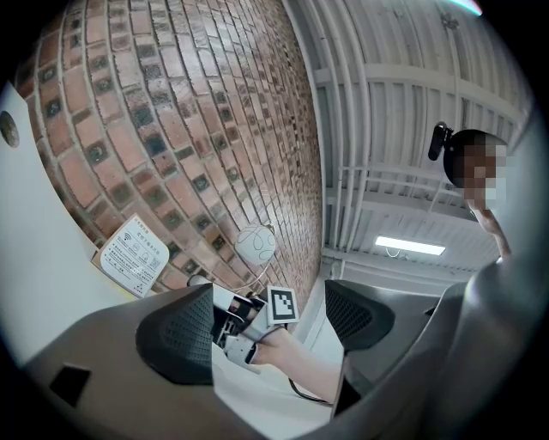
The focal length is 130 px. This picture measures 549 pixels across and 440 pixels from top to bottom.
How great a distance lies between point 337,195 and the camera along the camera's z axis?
169.1cm

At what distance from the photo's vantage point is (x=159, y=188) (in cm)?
24.8

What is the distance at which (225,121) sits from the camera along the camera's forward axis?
0.354m

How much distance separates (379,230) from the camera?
206.2 cm

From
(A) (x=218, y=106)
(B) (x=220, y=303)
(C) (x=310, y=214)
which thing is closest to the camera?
(B) (x=220, y=303)

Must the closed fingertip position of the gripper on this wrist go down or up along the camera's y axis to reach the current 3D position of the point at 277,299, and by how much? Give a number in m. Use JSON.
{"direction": "down", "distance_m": 0.088}

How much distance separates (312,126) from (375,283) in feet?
10.543

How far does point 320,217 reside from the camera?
1791 mm

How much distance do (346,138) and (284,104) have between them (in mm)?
1006

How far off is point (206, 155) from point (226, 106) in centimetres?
19.1

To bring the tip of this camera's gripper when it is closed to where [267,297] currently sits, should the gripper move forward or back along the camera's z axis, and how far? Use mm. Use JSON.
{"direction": "forward", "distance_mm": 84}

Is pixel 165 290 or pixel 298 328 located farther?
pixel 298 328

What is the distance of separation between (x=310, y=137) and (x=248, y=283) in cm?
122.0

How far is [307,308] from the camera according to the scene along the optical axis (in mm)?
2352

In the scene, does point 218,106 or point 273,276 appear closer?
point 218,106

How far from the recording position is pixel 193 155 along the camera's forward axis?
11.88 inches

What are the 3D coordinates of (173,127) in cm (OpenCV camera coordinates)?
(-24.0, -22.2, 23.8)

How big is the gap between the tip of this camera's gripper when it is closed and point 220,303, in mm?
127

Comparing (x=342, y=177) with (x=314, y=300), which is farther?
(x=314, y=300)

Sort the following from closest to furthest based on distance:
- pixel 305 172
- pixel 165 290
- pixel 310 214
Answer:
1. pixel 165 290
2. pixel 305 172
3. pixel 310 214

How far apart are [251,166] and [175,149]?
0.289 metres

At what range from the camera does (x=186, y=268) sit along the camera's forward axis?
0.333 meters

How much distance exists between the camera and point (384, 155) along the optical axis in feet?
4.366

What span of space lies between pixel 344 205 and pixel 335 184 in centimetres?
43.3

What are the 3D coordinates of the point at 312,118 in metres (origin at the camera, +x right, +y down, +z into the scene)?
(0.399, -0.930, 1.014)

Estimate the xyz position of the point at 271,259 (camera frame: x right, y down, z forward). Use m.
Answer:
(0.007, 0.256, 0.762)

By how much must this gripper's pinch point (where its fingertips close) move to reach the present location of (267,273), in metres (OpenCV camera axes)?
(-0.027, 0.293, 0.640)
